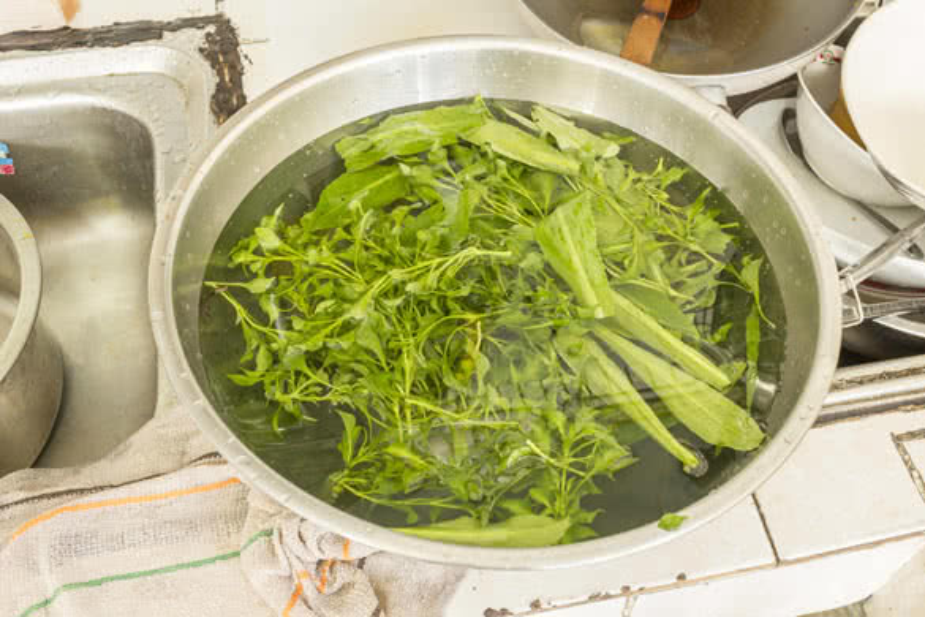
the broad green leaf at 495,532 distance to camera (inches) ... 25
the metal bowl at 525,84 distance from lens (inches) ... 31
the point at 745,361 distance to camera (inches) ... 28
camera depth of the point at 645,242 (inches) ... 29
